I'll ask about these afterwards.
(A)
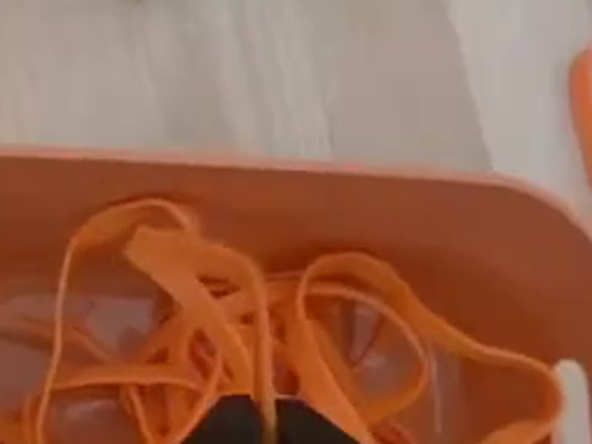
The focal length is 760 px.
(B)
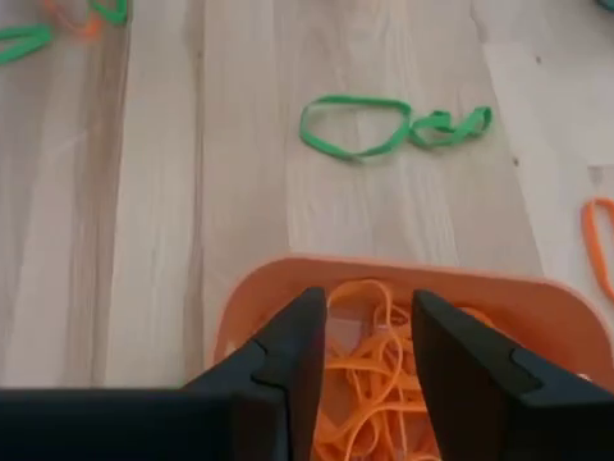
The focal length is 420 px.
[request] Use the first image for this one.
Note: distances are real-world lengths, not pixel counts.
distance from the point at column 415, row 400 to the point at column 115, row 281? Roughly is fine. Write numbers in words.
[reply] Seventy-nine millimetres
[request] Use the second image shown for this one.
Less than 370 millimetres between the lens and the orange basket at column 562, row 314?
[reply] Yes
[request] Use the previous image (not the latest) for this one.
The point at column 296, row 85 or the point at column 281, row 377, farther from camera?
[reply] The point at column 296, row 85
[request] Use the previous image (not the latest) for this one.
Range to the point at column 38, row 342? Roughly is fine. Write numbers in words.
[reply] One hundred seventy-eight millimetres
